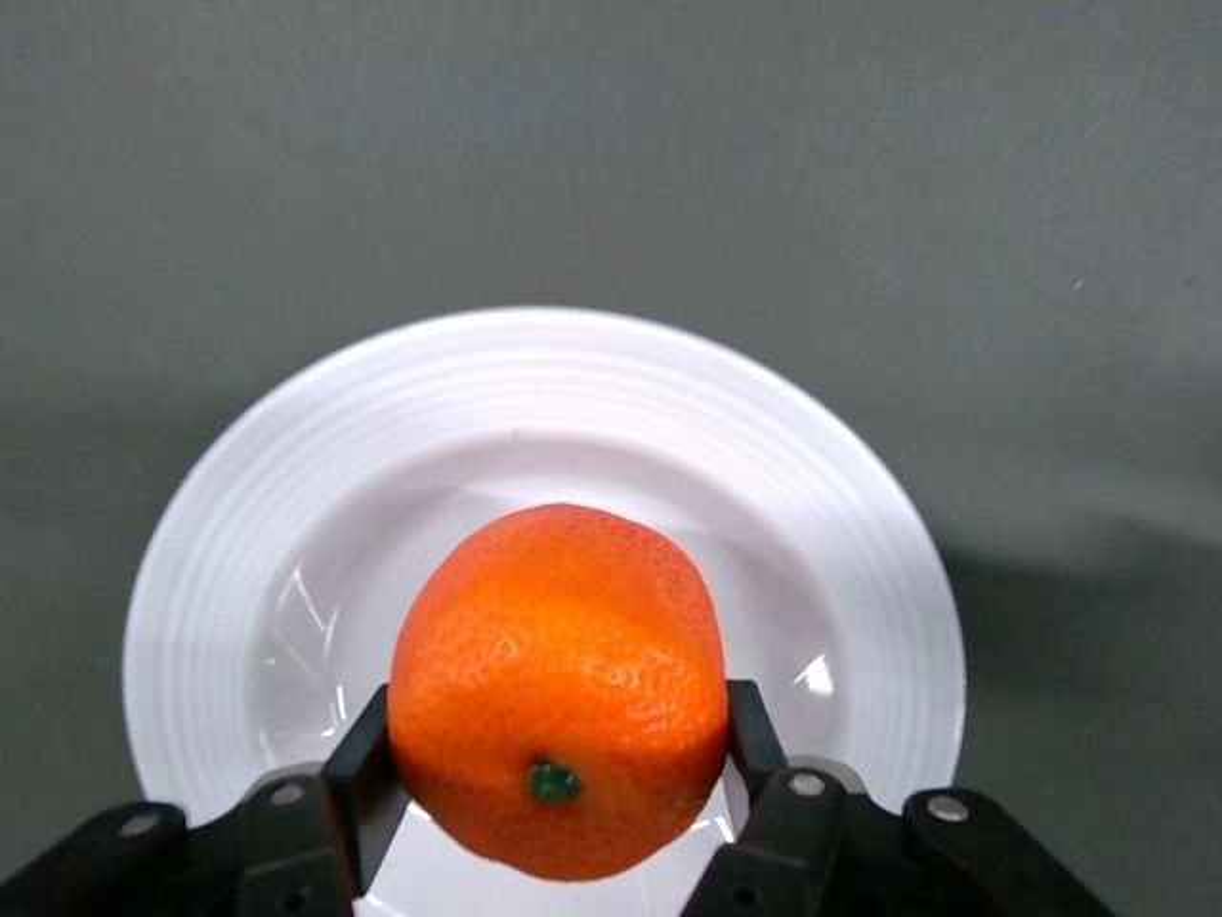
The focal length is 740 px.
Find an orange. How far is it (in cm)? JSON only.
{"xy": [558, 705], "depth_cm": 11.8}
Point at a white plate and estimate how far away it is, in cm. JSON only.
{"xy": [294, 549], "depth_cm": 19.1}
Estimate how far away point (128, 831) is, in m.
0.101
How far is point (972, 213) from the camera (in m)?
0.196
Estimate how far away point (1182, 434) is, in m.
0.212
